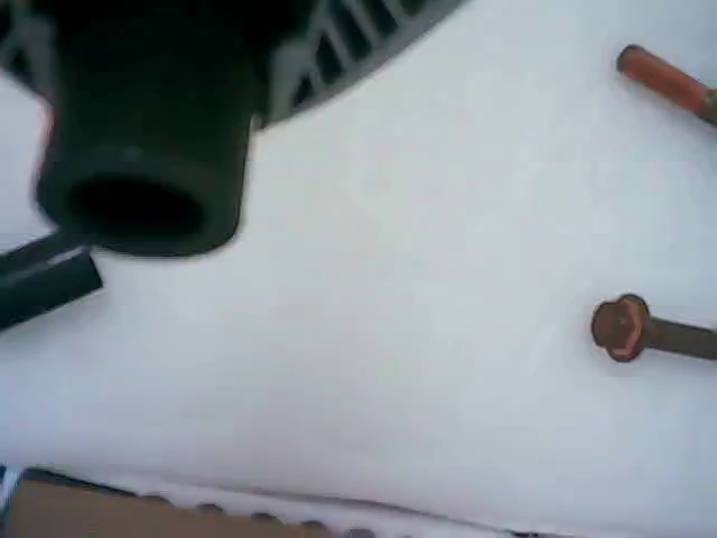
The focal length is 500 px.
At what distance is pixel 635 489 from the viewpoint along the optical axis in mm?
269

